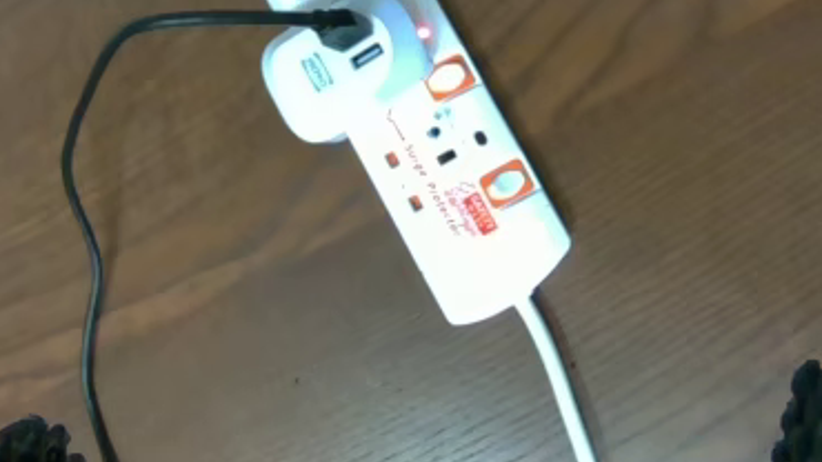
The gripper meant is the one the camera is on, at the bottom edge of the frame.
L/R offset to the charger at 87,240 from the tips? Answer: Left: 166 millimeters.
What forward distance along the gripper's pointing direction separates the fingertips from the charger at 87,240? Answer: 265 millimeters.
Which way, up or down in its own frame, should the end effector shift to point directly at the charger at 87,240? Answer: Down.
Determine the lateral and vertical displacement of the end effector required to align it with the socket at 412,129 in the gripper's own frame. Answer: Right: 6 millimeters, then down: 38 millimeters.
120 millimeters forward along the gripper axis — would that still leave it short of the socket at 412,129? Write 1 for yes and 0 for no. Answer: 1
